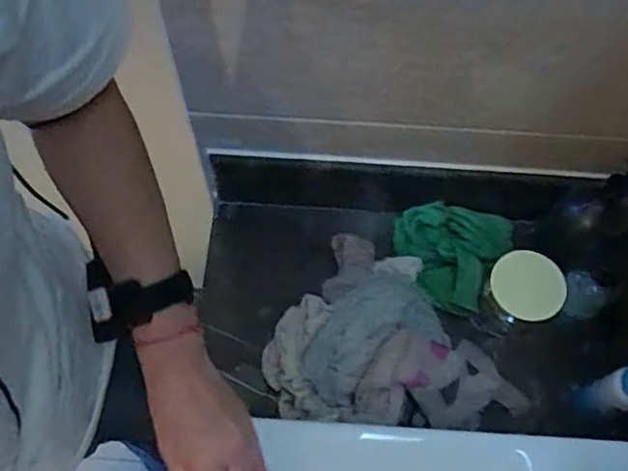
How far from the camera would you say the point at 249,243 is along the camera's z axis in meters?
0.81

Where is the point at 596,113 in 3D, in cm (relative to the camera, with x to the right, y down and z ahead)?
(30.6, -13.2, 64.9)

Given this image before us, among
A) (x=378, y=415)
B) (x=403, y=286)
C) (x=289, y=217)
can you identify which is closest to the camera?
(x=378, y=415)

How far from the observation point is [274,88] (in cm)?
63.9

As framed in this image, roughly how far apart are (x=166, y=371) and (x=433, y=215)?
0.44 metres

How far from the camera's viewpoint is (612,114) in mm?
648

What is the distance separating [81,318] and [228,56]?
29.3cm

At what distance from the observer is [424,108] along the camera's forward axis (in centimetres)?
65.5

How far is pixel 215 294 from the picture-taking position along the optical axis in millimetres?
778

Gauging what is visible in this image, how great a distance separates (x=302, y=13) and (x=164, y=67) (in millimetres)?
157

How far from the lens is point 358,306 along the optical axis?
690 millimetres

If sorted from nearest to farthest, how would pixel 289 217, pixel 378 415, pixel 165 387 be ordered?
pixel 165 387, pixel 378 415, pixel 289 217

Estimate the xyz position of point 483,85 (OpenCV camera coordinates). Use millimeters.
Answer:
(174, -155, 616)

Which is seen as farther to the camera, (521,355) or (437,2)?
(521,355)

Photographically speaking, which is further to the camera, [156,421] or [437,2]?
[437,2]

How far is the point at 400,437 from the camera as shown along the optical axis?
574 mm

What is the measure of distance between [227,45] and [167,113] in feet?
0.35

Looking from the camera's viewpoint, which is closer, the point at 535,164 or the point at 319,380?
the point at 319,380

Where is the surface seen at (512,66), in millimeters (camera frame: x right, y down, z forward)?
(196, -167, 591)

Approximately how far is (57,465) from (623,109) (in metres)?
0.64

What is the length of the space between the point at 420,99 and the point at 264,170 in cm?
22.6

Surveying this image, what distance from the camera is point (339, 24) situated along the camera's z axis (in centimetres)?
54.8

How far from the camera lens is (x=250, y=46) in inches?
23.36
